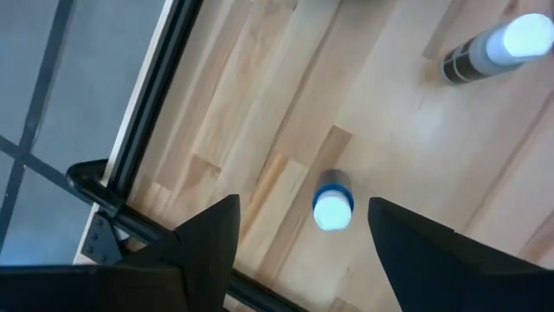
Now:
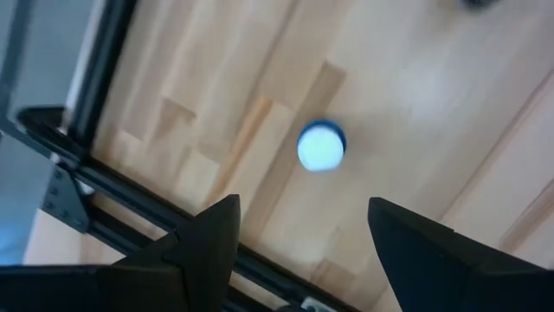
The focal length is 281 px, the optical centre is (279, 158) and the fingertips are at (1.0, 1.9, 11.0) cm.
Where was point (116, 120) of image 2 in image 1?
[150, 174]
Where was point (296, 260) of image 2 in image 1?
[311, 300]
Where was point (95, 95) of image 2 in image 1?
[134, 152]
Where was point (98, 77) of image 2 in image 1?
[138, 138]
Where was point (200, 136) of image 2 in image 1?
[224, 188]
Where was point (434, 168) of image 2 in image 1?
[434, 214]
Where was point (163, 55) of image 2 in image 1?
[193, 117]
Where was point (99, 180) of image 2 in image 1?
[133, 226]
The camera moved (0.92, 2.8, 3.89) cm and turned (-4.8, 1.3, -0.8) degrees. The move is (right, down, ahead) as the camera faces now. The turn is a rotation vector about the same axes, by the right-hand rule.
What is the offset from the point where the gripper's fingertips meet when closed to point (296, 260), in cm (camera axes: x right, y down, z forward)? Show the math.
Same point in image 1: (311, 300)
Lens distortion: small
Without the rotation = (311, 300) rotated by (4.8, -1.3, 0.8) degrees = (302, 272)
Disparity in y = 272 - 260 = 12 px
Pixels from centre = 272 - 158 = 114 px
Depth = (focal length · move down - pixels from centre · move ahead) / disparity = (281 · 2.8 - 114 · 3.89) / 12 = (786.8 - 443.46) / 12 = 343.34 / 12 = 28.6 cm
Right of the camera = (x - centre x) · depth / focal length = (296 - 279) · 28.6 / 281 = 1.7 cm
Down from the camera = (y - centre y) · depth / focal length = (260 - 158) · 28.6 / 281 = 10.4 cm
Offset = (right, down, depth) - fingertips = (1.7, 10.4, 28.6) - (1.0, 1.9, 11.0) = (0.7, 8.5, 17.6) cm
Between the fingers? no
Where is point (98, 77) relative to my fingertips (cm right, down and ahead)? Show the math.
Same point in image 1: (138, 138)
Lens distortion: small
Without the rotation = (138, 138) rotated by (4.8, -1.3, 0.8) degrees = (129, 112)
Disparity in y = 112 - 77 = 35 px
Pixels from centre = 112 - 158 = -46 px
Depth = (focal length · move down - pixels from centre · move ahead) / disparity = (281 · 2.8 - (-46) · 3.89) / 35 = (786.8 - (-178.94)) / 35 = 965.74 / 35 = 27.6 cm
Right of the camera ≈ -18.0 cm
Down from the camera ≈ -8.1 cm
Offset = (right, down, depth) - fingertips = (-18.0, -8.1, 27.6) - (1.0, 1.9, 11.0) = (-19.0, -10.0, 16.6) cm
Between the fingers? no
